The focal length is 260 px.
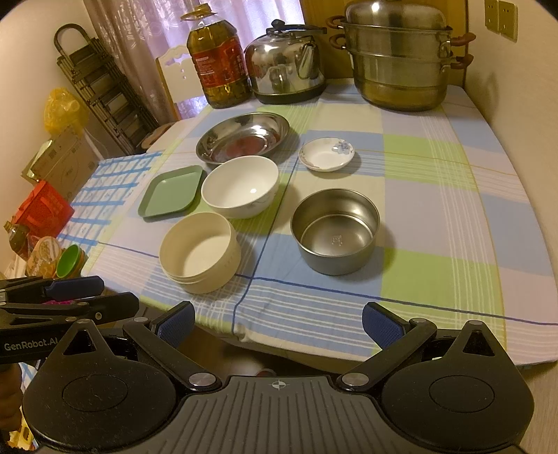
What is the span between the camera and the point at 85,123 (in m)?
1.492

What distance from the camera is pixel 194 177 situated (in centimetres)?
52.7

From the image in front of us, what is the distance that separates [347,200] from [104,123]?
7.372ft

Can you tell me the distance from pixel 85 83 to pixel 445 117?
2.432 metres

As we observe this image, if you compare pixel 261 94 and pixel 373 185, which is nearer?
pixel 373 185

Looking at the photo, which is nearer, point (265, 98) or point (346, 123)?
point (346, 123)

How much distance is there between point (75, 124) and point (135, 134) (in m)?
0.719

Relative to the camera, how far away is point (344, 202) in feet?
1.180

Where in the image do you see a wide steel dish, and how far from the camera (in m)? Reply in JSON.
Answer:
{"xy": [243, 136], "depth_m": 0.576}

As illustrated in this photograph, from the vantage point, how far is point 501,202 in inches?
12.61

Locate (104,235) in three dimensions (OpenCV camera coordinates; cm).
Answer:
(-39.1, -1.3, 49.2)

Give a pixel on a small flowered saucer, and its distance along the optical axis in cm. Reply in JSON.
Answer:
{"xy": [326, 153], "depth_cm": 48.2}

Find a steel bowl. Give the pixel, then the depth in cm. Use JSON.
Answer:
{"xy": [335, 230], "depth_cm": 36.5}

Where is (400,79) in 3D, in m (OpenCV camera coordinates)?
(0.274, -0.363, 0.455)

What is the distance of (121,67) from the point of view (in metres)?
1.650

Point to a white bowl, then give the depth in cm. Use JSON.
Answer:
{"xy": [240, 185], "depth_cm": 43.0}

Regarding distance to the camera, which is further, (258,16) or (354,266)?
(258,16)

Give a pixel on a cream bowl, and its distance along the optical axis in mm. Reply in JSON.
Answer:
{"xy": [199, 251], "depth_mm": 399}

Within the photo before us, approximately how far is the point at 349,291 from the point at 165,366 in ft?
0.907

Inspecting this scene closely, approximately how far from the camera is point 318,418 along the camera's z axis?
0.044 m

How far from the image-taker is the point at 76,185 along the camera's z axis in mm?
1293

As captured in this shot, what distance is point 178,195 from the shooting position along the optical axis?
19.80 inches

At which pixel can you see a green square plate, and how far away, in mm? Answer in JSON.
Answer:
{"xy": [171, 191], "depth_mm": 520}
